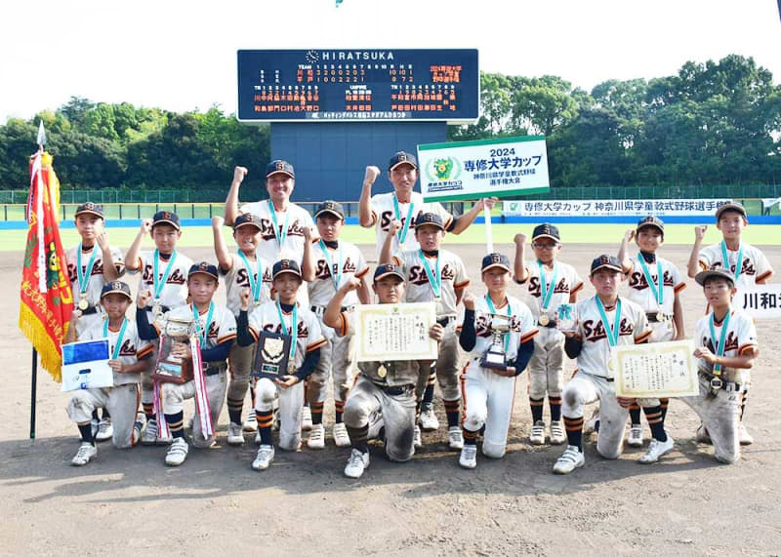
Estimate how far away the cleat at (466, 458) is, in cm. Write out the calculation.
Edges: (468, 444), (468, 469)
Physical size ≈ 22.9 cm
Size in pixels = 469 - 444 = 25 px
Focal length ≈ 690 px
Depth = focal length · physical size / size in pixels = 690 · 22.9 / 25 = 632.0 cm
